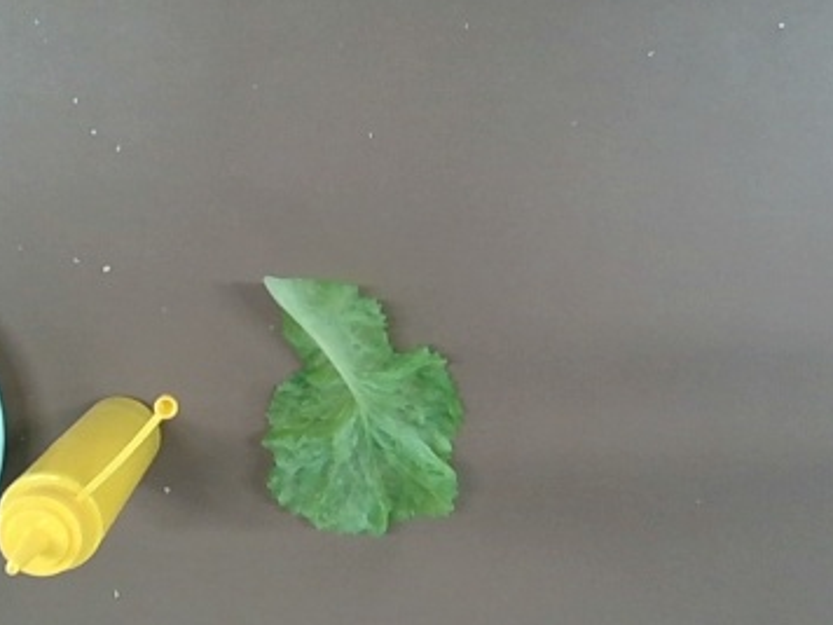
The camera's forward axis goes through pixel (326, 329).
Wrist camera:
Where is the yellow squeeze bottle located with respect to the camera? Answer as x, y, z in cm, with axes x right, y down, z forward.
-11.2, 7.4, 39.1

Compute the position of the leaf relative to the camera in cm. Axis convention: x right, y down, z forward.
2.1, 5.5, 52.0

